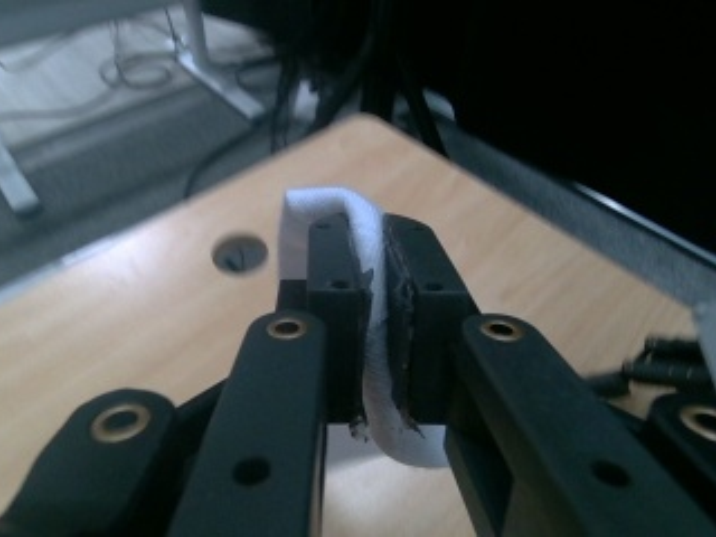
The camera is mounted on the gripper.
What distance is point (658, 222) from the camera at? Report lengths in centimetres. Reply in plain English.

The photo places point (658, 222) at a depth of 115.5 centimeters.

Is it point (517, 406) or point (330, 173) that's closer to the camera? Reply in plain English.

When point (517, 406) and point (330, 173) are compared by distance to the camera, the closer is point (517, 406).

When you look at this picture and think about how far things are from the camera, which would you say is nearer, point (68, 43) or point (66, 381)? Reply in plain English.

For point (68, 43) versus point (66, 381), closer to the camera is point (66, 381).

Who's farther from the camera here, point (553, 260) or point (224, 124)? Reply in plain English.

Depth comparison of point (553, 260) and point (224, 124): the farther is point (224, 124).

